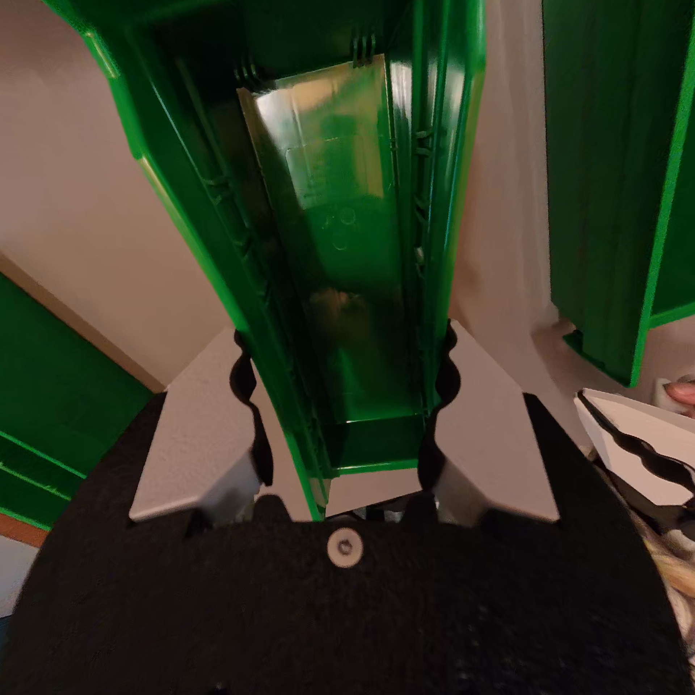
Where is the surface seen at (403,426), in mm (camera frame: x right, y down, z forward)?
(46, 64, 238)

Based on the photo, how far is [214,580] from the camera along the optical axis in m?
0.046

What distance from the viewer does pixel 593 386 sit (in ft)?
1.038

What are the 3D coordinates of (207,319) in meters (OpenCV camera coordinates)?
(-0.125, -0.025, 0.260)

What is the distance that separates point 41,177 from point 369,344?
0.813 feet

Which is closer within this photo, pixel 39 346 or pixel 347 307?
pixel 347 307

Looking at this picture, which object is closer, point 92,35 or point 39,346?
point 92,35

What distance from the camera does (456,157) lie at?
0.089 m

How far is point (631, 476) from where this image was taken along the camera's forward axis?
7.48 inches

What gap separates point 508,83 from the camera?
172 mm

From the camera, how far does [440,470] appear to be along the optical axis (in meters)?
0.070

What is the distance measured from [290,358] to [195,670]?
0.418 feet

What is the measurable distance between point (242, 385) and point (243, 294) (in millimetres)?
41

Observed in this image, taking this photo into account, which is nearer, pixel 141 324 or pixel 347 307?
pixel 347 307

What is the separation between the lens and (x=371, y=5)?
0.340 feet

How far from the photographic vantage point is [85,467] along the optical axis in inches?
8.63

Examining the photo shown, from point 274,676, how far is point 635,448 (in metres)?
0.236
